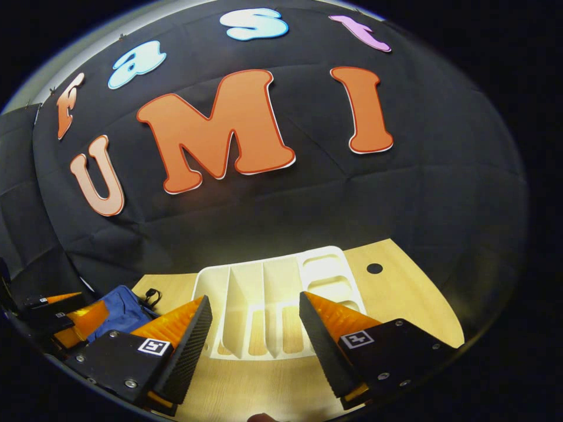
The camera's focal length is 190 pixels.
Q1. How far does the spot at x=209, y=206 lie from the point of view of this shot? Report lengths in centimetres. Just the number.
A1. 49

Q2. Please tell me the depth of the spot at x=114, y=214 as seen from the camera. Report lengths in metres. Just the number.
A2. 0.46

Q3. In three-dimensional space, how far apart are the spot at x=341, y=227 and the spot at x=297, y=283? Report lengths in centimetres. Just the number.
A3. 25

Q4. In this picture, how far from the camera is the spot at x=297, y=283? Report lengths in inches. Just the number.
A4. 18

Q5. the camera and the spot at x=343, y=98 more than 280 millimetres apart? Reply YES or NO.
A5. YES

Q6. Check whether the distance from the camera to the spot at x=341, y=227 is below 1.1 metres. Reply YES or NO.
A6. YES

